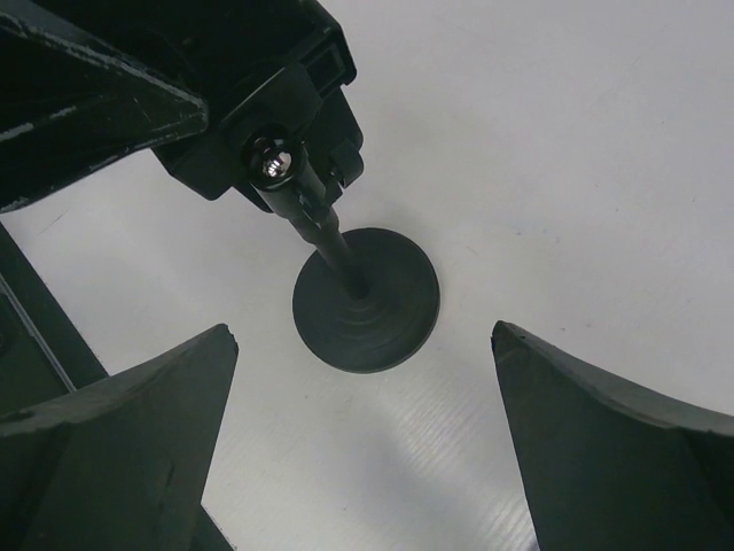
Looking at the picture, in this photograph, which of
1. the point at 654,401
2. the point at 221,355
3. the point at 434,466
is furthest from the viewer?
the point at 434,466

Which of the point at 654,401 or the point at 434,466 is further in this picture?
the point at 434,466

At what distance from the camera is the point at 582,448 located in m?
0.088

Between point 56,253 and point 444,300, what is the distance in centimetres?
37.4

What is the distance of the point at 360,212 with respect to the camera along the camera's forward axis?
0.374 metres

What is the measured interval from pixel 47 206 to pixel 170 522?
47.5 cm

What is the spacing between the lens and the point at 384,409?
12.27 inches

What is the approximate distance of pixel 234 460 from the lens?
31.9 centimetres

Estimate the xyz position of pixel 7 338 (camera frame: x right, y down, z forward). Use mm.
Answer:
(-328, 51, 403)

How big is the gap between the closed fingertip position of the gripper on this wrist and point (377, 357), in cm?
17.3

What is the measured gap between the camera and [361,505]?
0.956 feet

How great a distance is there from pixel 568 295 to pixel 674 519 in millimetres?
269

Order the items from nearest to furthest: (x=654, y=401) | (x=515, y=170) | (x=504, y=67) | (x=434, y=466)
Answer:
1. (x=654, y=401)
2. (x=434, y=466)
3. (x=515, y=170)
4. (x=504, y=67)

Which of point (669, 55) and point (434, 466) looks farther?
point (669, 55)

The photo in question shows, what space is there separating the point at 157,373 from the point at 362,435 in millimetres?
229

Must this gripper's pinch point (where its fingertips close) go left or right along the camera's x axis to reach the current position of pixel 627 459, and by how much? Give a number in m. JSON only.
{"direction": "right", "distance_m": 0.044}

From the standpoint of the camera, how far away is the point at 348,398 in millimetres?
319

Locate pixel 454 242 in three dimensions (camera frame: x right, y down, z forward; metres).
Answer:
(0.067, -0.030, 0.347)

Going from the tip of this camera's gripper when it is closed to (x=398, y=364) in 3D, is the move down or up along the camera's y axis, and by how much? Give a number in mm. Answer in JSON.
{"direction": "down", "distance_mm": 42}

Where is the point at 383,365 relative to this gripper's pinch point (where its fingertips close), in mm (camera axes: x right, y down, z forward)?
(12, 42, 168)

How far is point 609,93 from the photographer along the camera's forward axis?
0.368m

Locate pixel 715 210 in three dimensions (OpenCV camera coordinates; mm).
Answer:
(247, -51, 315)

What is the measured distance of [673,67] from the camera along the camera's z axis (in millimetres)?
364

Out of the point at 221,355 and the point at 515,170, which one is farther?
the point at 515,170

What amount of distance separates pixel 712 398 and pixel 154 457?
316 millimetres

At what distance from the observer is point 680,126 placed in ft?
1.128

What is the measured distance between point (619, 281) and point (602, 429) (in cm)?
26.7
